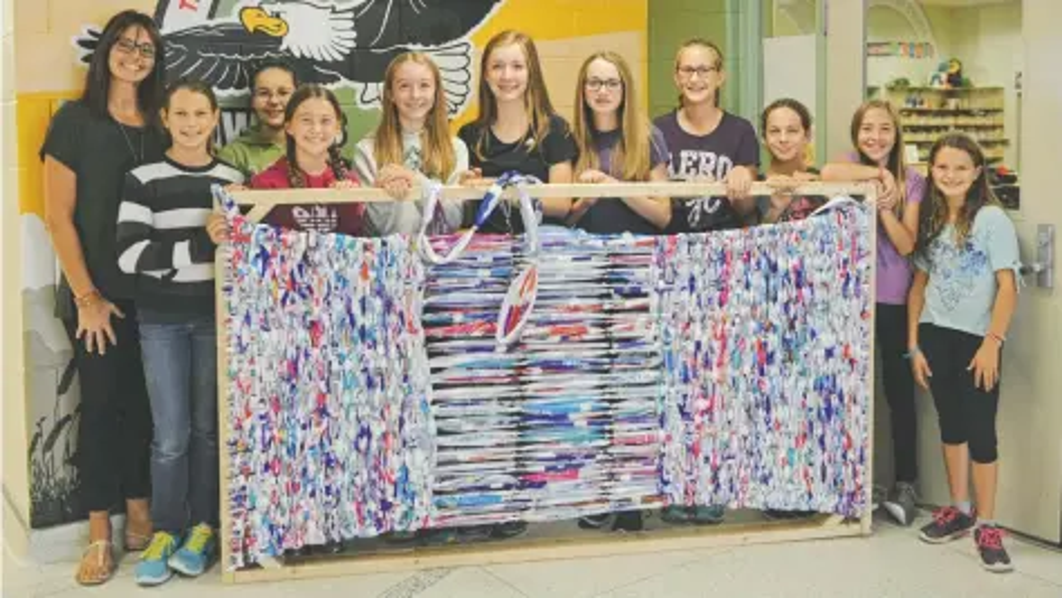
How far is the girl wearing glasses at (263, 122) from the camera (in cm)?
359.6
